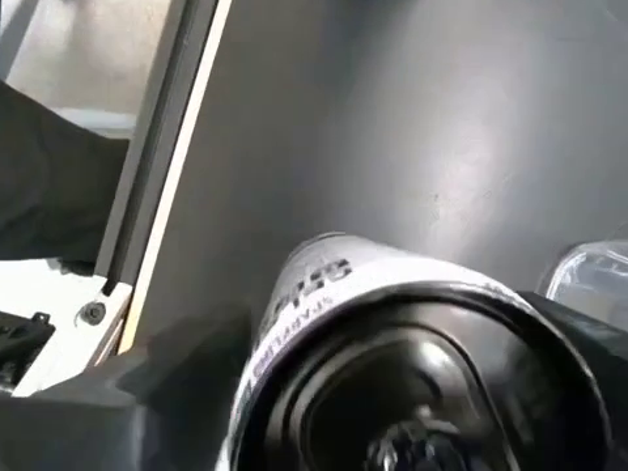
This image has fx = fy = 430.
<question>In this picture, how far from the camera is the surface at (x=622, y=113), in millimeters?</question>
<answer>213 millimeters.</answer>
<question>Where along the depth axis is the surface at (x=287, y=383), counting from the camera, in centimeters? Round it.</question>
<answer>6 centimeters.</answer>
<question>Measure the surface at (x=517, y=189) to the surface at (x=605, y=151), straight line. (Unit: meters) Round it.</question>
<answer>0.05 meters.</answer>
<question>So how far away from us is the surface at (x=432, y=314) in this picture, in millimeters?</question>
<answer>64 millimeters.</answer>
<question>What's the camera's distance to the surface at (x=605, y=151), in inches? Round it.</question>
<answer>8 inches.</answer>
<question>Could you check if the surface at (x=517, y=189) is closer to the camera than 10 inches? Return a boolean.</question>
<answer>True</answer>
